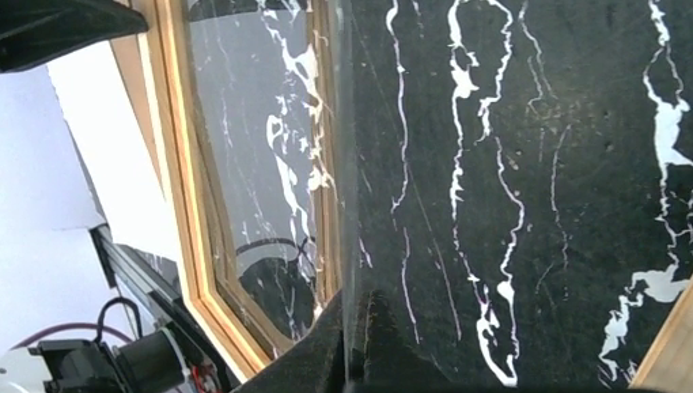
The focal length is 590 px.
how much farther the surface at (90, 131) is than the surface at (491, 354):
437 millimetres
the surface at (280, 70) observed depth:
270 millimetres
the surface at (404, 181) ↔ the surface at (90, 131) distance:
520 millimetres
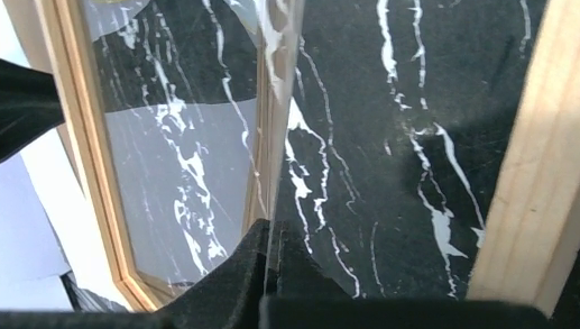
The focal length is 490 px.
how much farther the surface at (74, 180) is than the surface at (191, 176):
228 millimetres
the surface at (563, 23) observed depth:
84 millimetres
the surface at (190, 65) ↔ the surface at (313, 204) distance:
91 millimetres
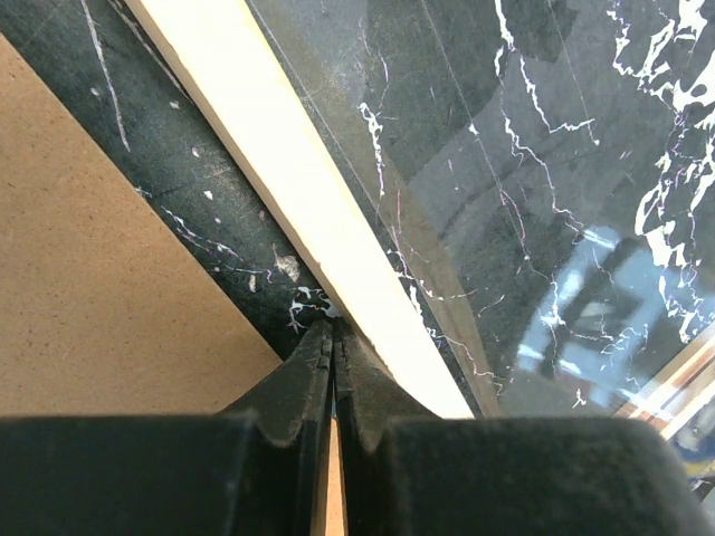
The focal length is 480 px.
the surface at (542, 220) observed depth:
179 millimetres
the surface at (282, 313) ↔ the surface at (542, 220) distance:
102 millimetres
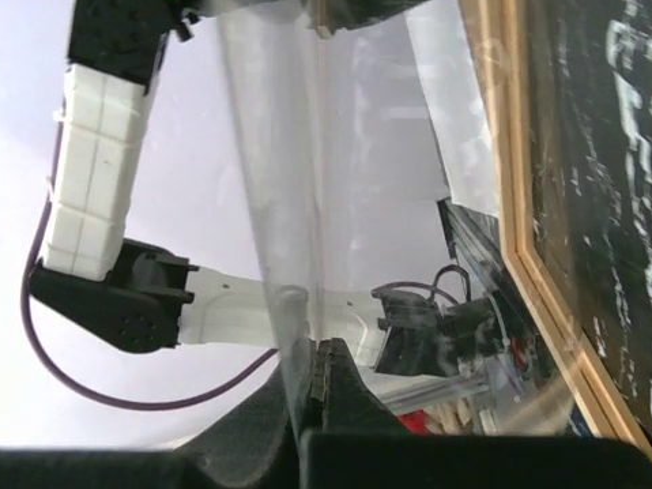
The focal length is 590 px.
the surface at (624, 418) observed depth:
326 millimetres
the surface at (576, 79) ↔ the surface at (195, 115) distance:
664 millimetres
